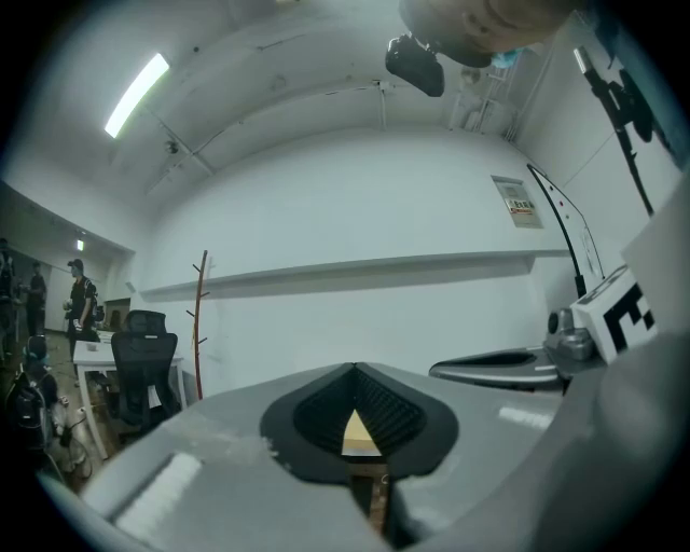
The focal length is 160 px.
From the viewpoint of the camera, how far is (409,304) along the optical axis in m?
1.002

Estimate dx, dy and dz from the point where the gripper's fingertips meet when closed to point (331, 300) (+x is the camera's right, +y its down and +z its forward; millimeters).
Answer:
(-116, 94, 976)

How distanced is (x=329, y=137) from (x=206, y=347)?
236.9 centimetres

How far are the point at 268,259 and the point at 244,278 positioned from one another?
33.9 cm

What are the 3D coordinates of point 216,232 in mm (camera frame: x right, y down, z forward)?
(-1229, -433, 1251)

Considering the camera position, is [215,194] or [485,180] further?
[215,194]

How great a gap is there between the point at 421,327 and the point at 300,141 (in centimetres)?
209.2

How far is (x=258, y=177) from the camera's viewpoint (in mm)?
1351

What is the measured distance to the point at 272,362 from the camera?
103.3 cm

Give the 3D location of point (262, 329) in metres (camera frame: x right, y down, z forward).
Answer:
(-0.635, 0.381, 1.107)

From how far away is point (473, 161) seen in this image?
105.2cm

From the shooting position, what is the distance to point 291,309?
111.0 cm

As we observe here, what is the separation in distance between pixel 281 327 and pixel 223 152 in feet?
7.049

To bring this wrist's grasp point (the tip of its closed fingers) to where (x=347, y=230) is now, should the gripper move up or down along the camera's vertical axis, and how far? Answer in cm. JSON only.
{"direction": "up", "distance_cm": 36.8}

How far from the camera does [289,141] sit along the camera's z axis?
145.7 centimetres

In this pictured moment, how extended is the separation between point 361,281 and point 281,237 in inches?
25.45

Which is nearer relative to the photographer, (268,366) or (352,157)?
(268,366)

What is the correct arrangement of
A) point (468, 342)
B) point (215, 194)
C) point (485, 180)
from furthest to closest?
point (215, 194) → point (485, 180) → point (468, 342)

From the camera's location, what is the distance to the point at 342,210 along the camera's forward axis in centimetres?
107.9

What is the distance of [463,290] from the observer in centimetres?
96.7

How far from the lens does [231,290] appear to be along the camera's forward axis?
123.5 centimetres

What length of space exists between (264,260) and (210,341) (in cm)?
94.3

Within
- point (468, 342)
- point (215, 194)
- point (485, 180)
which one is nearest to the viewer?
point (468, 342)

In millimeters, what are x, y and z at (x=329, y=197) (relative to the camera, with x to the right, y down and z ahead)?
(-135, -599, 1129)

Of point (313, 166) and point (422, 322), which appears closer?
point (422, 322)

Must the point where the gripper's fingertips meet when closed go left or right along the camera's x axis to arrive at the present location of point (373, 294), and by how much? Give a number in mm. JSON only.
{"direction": "right", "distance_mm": 162}

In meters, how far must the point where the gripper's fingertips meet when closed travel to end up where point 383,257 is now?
0.877
